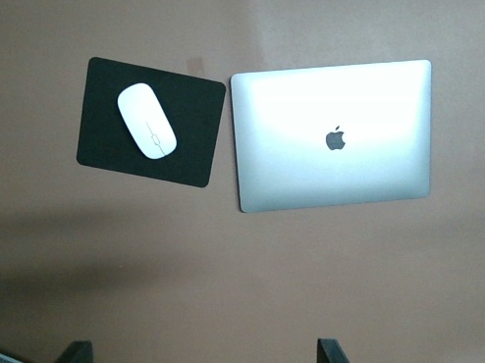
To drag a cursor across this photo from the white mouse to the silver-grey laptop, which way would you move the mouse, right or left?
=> right
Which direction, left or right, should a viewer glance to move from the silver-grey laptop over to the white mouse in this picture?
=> left
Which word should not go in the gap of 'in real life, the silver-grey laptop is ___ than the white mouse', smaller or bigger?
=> smaller
